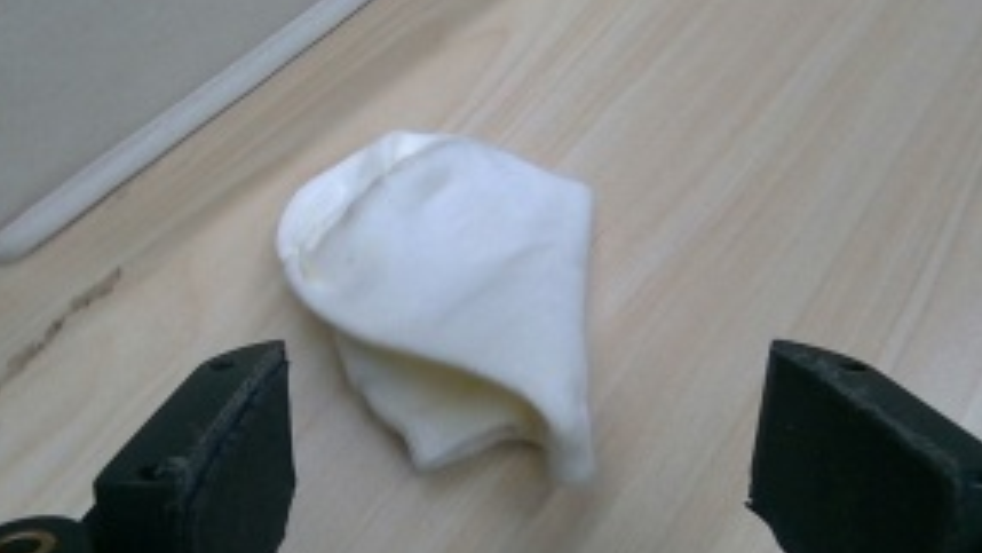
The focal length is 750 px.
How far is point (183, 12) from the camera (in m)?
0.212
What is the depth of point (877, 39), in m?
0.254
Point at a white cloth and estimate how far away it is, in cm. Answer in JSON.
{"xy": [430, 231], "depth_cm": 18.8}
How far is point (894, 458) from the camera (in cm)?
7.5
